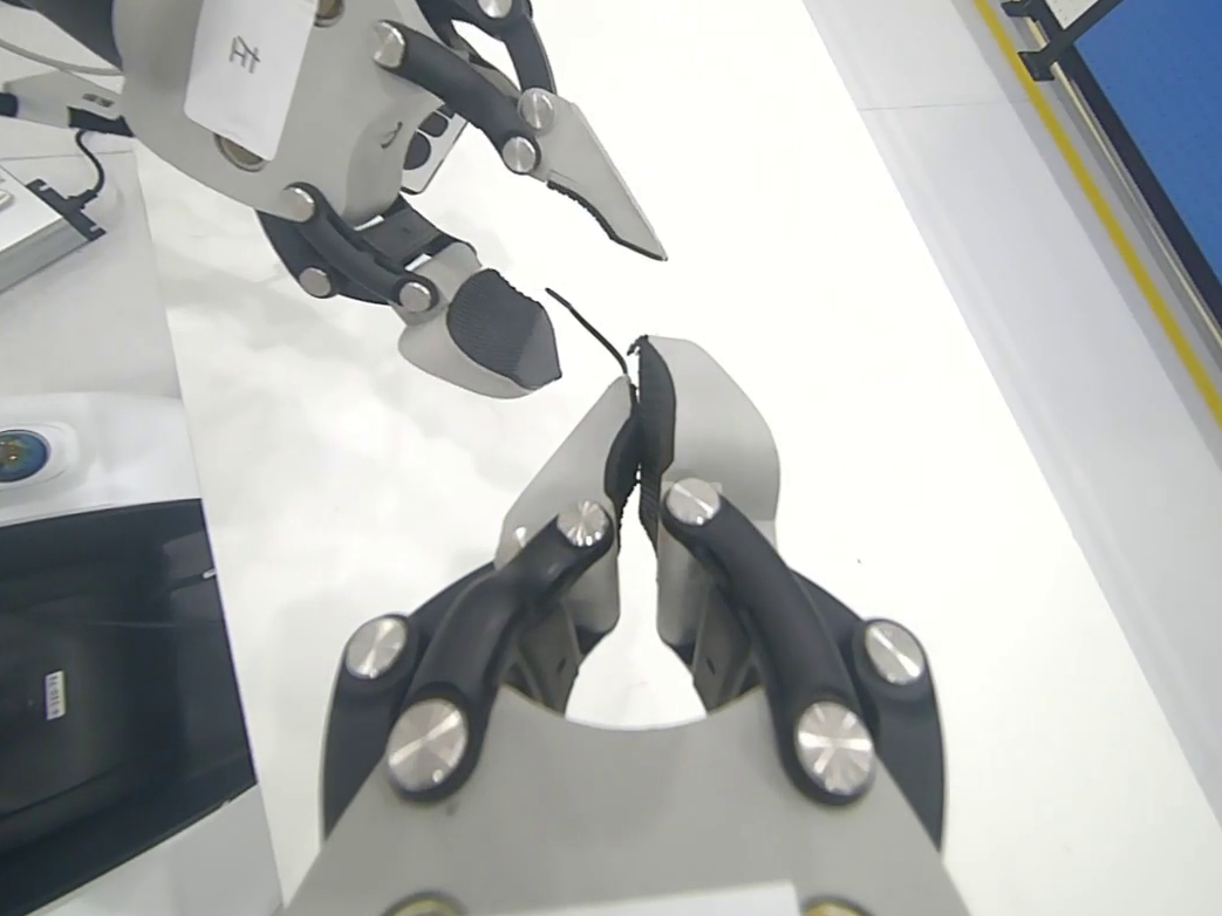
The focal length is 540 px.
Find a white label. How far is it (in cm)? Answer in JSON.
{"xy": [258, 11], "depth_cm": 10.9}
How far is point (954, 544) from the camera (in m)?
0.407
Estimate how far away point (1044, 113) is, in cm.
184.8
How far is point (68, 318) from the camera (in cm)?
81.4
